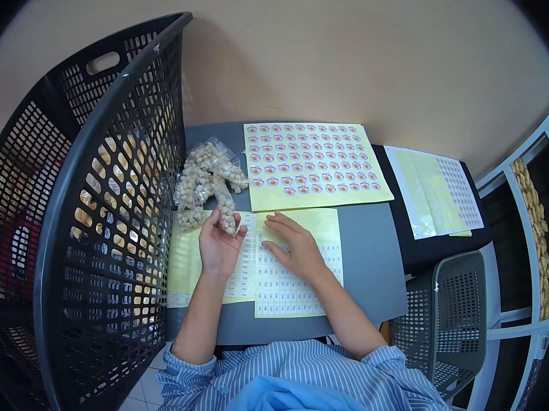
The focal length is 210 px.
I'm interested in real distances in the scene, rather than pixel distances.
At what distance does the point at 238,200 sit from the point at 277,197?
7.7 cm

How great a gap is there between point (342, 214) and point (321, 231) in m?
0.062

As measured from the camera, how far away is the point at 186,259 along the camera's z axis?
0.358m

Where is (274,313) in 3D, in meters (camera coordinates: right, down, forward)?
(0.000, 0.187, 0.332)

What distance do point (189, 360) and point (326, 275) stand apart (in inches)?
10.19

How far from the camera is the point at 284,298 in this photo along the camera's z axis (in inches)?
13.68

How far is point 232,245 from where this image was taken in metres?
0.336

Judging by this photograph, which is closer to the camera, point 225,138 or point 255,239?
point 255,239

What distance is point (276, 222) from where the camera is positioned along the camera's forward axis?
366 millimetres

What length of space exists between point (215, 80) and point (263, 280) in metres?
0.423

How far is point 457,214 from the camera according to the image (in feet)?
1.796

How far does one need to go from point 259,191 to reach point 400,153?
0.527 metres

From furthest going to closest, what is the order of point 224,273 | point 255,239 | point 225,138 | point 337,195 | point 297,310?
point 225,138
point 337,195
point 255,239
point 297,310
point 224,273

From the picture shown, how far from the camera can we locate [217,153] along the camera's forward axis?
0.417 m

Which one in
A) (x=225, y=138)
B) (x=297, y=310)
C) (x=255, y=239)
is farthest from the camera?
(x=225, y=138)

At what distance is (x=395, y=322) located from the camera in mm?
683

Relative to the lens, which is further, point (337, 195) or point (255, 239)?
point (337, 195)

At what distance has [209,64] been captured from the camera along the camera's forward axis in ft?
1.151

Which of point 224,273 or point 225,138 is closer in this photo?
point 224,273

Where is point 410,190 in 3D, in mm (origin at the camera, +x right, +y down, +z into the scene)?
(423, -51, 558)

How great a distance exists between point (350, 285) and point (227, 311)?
0.233 m

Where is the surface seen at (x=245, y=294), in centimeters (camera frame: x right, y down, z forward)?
(-4.9, 15.4, 34.0)

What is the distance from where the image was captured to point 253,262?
36.8 cm
